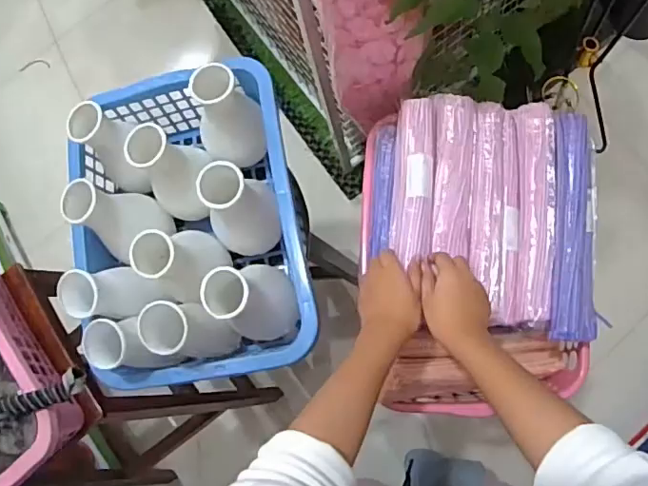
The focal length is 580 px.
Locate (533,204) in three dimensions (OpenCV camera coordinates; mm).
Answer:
(275, -46, 736)

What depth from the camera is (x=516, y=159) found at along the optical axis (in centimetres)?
75.4

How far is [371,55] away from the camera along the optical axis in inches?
29.14

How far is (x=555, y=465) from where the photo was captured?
1.369 feet

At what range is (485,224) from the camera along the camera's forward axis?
28.73 inches

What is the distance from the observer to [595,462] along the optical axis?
0.39 meters

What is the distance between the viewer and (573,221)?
705 millimetres

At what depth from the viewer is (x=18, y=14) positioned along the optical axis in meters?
1.83

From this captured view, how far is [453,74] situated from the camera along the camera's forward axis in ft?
2.89

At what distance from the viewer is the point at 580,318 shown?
27.90 inches
